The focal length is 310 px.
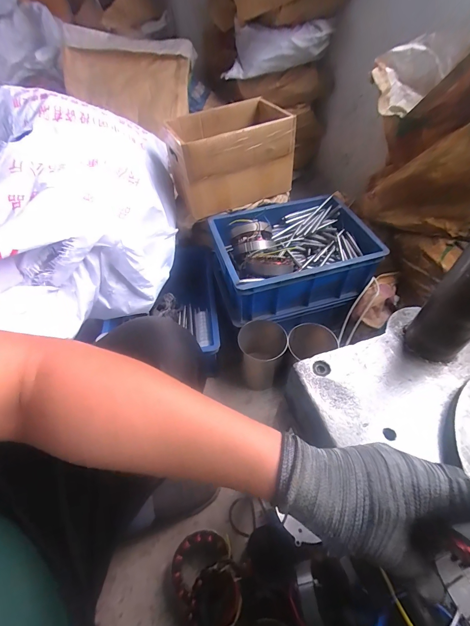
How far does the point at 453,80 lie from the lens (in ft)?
2.299

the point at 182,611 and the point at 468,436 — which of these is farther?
the point at 182,611

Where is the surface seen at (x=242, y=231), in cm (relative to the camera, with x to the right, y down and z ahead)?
(1.9, -21.4, 81.2)

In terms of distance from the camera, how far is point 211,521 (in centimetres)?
65.8

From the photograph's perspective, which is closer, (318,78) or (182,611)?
(182,611)

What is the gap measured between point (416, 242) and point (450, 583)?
0.810 m

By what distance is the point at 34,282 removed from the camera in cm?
69.1

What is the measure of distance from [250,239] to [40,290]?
0.517m

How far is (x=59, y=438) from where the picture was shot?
0.254 metres

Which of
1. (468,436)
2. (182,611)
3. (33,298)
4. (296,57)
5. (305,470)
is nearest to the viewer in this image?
(305,470)

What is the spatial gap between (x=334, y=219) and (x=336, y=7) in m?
0.867

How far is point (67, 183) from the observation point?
71.7cm

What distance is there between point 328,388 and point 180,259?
2.481 ft

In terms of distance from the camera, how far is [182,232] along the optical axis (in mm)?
950

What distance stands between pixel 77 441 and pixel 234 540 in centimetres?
56.1

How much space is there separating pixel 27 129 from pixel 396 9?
4.200 feet

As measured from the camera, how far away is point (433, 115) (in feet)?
2.566

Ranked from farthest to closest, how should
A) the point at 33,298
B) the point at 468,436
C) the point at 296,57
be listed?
the point at 296,57
the point at 33,298
the point at 468,436

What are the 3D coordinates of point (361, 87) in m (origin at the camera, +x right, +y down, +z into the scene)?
(0.474, -0.844, 1.164)

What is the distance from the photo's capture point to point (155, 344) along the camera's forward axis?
371 millimetres

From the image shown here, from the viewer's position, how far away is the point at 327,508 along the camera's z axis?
0.233 meters

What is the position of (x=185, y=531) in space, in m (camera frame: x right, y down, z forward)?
(-0.104, 0.459, 0.652)
